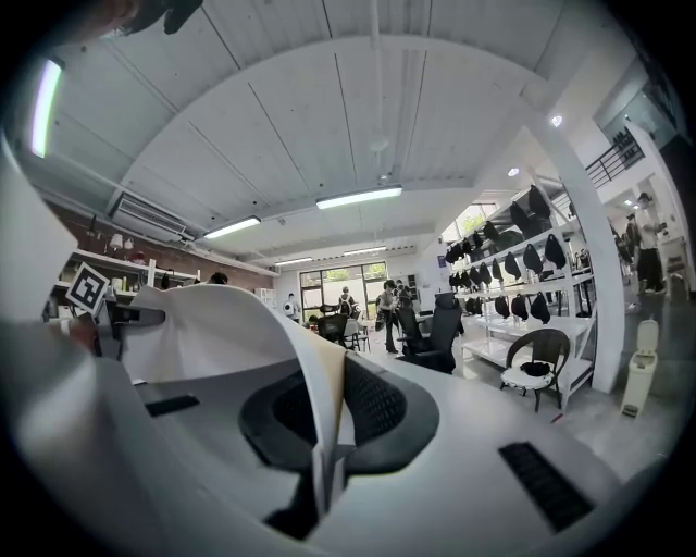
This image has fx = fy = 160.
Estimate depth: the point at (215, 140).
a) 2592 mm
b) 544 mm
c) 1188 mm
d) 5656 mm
c) 1188 mm
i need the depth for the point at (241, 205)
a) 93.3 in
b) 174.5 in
a) 93.3 in
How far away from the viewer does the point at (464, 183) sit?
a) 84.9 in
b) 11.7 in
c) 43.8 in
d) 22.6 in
a) 84.9 in
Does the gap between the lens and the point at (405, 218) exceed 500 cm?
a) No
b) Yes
a) No
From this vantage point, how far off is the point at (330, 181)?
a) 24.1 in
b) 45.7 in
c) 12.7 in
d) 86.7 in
d) 86.7 in
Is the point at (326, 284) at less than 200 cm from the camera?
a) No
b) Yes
a) No
